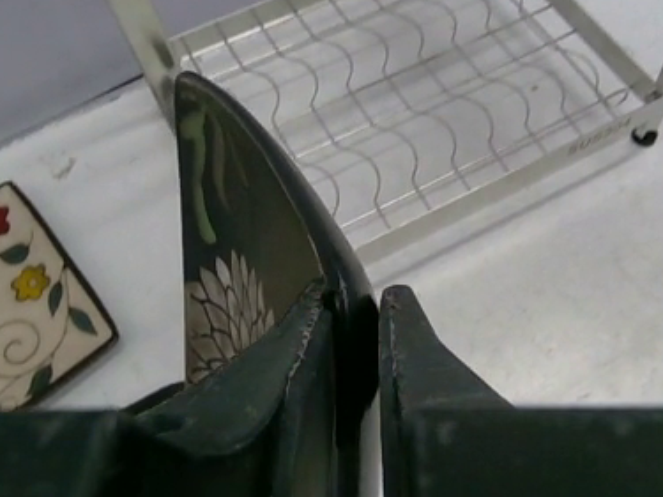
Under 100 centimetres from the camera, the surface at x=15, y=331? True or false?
True.
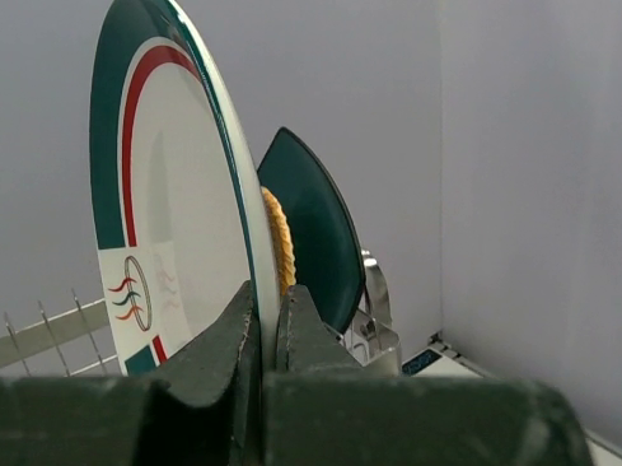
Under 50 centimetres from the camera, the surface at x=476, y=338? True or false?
False.
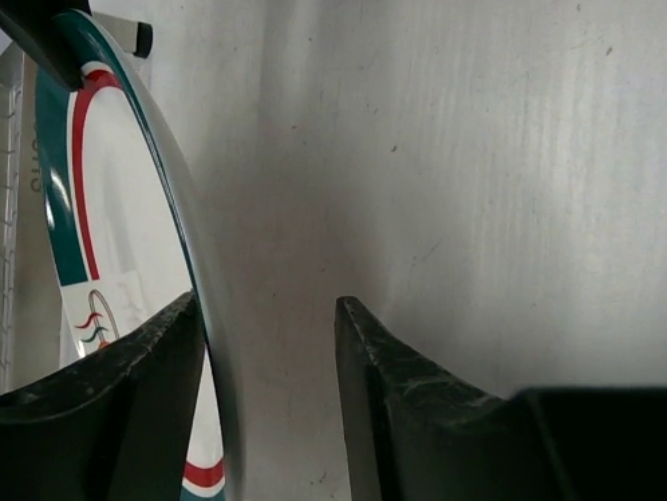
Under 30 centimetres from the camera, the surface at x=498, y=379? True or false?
True.
